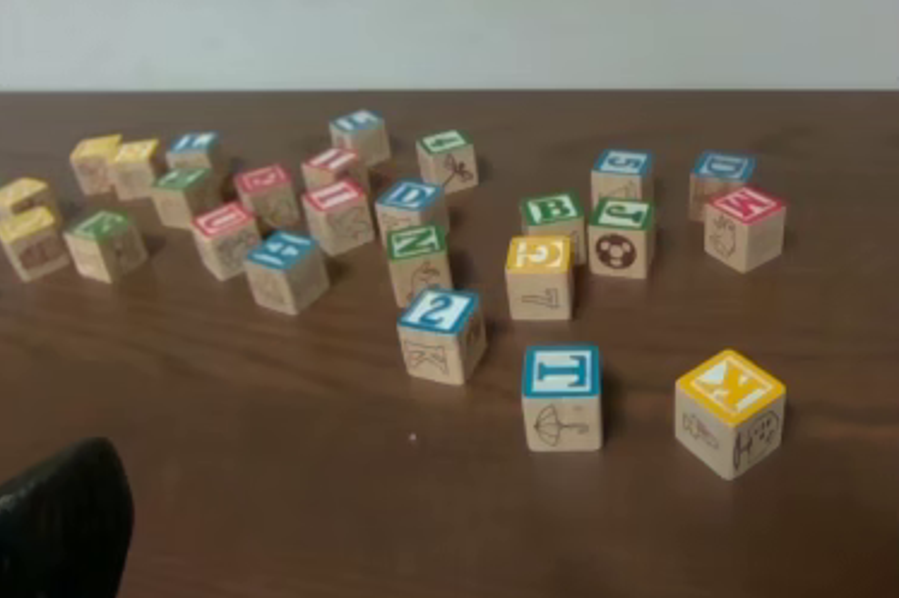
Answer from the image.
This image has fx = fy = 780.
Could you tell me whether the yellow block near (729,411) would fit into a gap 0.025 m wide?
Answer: No
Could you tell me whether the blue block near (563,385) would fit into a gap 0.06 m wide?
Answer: Yes
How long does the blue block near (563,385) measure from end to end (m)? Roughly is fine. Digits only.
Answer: 0.04
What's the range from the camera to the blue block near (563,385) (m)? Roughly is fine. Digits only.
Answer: 0.30
